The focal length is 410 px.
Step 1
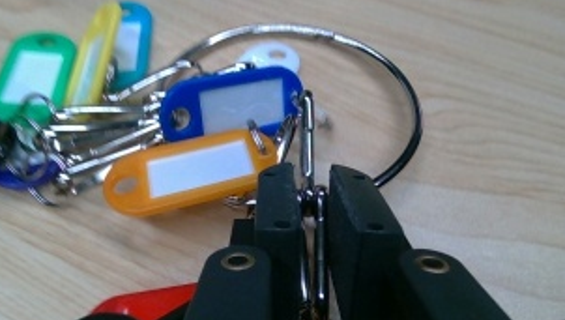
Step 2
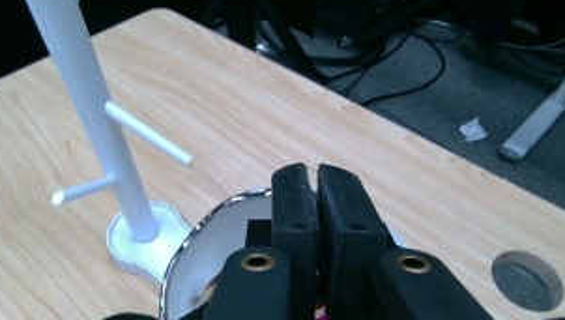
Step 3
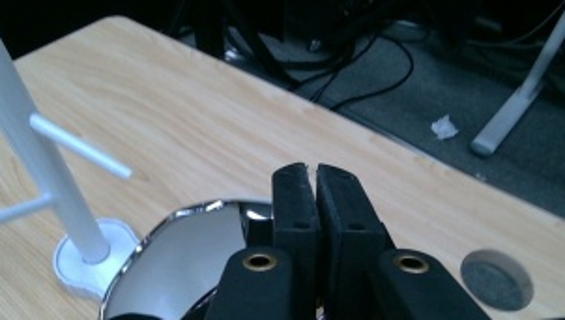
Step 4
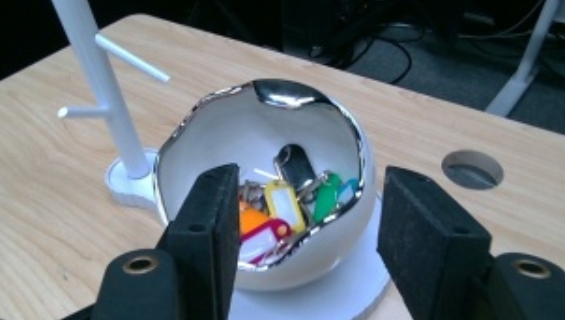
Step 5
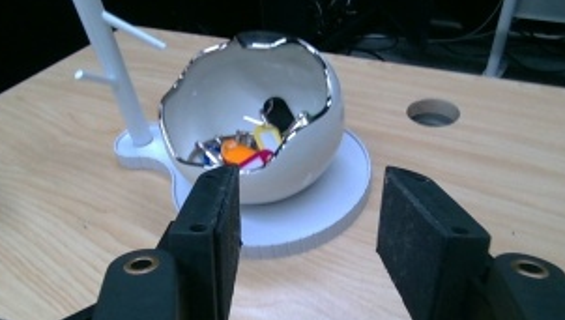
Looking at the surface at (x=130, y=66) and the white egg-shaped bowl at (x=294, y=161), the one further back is the surface at (x=130, y=66).
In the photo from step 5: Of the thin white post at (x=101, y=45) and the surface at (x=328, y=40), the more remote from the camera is the surface at (x=328, y=40).
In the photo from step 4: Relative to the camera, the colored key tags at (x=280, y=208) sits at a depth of 278 millimetres.
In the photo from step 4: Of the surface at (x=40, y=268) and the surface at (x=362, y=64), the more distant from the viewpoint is the surface at (x=362, y=64).
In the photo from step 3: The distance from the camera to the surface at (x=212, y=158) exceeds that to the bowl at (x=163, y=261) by 162 millimetres.
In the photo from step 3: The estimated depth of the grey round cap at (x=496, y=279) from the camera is 300 millimetres.
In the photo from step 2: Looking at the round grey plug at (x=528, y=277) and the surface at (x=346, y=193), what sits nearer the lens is the surface at (x=346, y=193).
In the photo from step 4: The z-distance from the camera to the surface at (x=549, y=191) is 324 millimetres.
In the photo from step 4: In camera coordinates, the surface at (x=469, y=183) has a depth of 343 millimetres.
